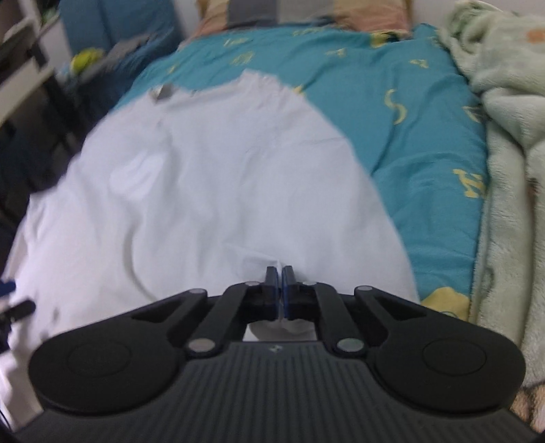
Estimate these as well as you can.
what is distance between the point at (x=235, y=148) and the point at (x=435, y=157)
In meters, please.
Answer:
About 0.251 meters apart.
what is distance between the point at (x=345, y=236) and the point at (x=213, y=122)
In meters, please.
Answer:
About 0.245 meters apart.
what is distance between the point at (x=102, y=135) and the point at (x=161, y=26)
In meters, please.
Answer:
About 0.921 meters apart.
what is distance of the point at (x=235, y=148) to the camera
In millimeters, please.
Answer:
Close to 286 millimeters.
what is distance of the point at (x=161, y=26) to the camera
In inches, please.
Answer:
Estimated at 33.9 inches.
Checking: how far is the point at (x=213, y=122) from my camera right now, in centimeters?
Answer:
It's about 32.4 centimeters away.
